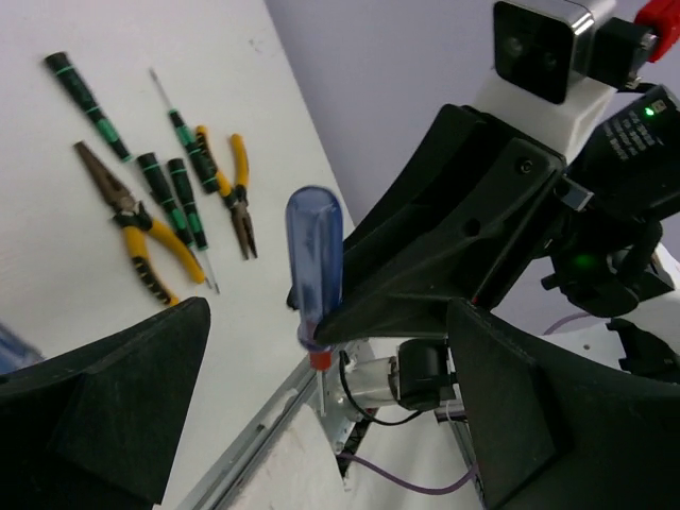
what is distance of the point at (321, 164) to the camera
approximately 74.1 centimeters

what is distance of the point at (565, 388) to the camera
approximately 7.2 centimeters

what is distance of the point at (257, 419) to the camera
approximately 44.3 centimeters

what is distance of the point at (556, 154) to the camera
approximately 17.9 centimeters

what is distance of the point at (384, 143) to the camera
approximately 76.5 centimeters

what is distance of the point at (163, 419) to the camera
approximately 11.5 centimeters

